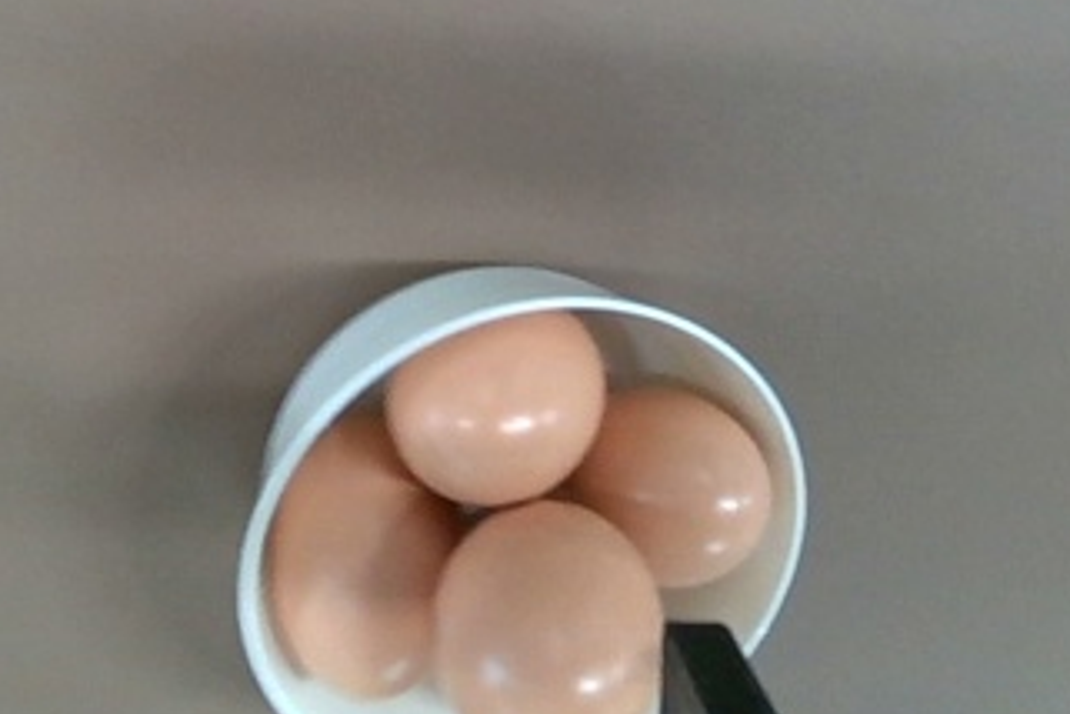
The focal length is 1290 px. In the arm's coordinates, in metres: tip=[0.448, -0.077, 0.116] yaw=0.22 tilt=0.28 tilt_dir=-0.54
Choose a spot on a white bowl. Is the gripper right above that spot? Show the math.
White bowl: pixel (338, 375)
Where the gripper would land: (205, 291)
Offset right in the image ≈ 0.023 m
Offset up in the image ≈ -0.008 m
Image right, in the arm's axes = (cos(yaw), sin(yaw)) = (cos(0.22), sin(0.22)) = (0.976, 0.218)
Image up, in the arm's axes = (-sin(yaw), cos(yaw)) = (-0.218, 0.976)
Move = offset right × image right + offset up × image up = 0.023 × (0.976, 0.218) + (-0.008) × (-0.218, 0.976) = (0.024, -0.003) m
Target = tip + move = (0.448, -0.077) + (0.024, -0.003) = (0.472, -0.080) m
Length of the move = √(0.024² + (-0.003)²) = 0.024 m
Lined up (within 0.02 m)? 0.024 ≥ 0.02, so no
